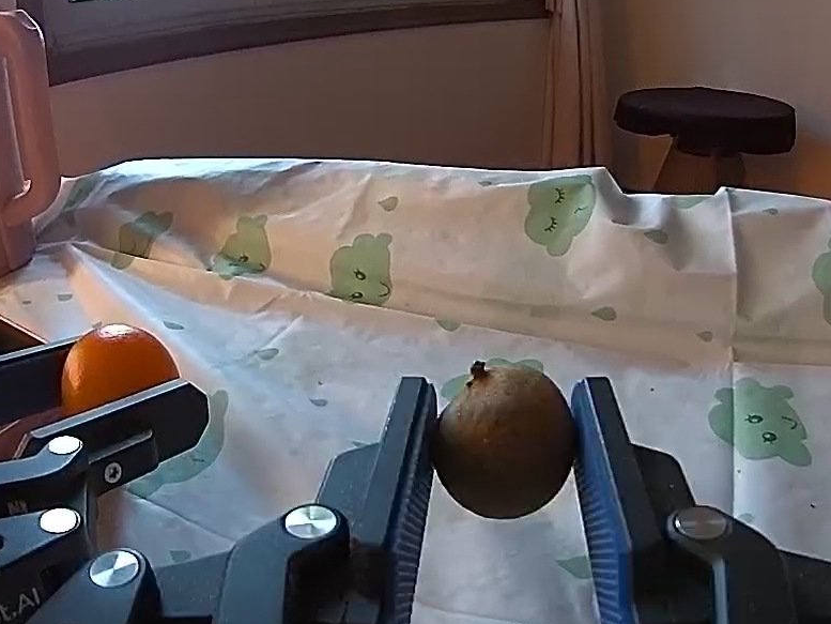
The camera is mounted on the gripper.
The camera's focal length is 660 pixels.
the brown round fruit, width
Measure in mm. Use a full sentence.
To fit around the brown round fruit, the fingers should spread 24 mm.
